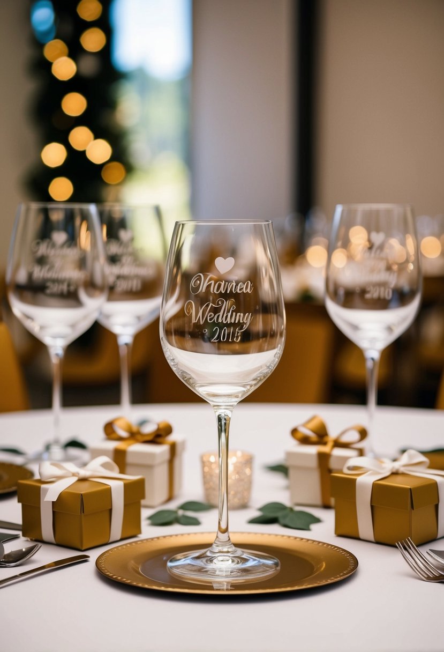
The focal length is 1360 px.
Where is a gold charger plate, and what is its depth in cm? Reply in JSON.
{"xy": [285, 548], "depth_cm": 86.9}
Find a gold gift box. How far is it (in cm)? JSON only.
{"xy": [81, 512], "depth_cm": 86.7}
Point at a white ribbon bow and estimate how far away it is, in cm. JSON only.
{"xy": [71, 476], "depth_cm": 89.9}
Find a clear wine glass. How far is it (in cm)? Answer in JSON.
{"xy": [223, 353], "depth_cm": 80.2}
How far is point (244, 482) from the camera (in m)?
0.992
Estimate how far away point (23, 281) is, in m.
1.117
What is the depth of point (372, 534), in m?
0.893
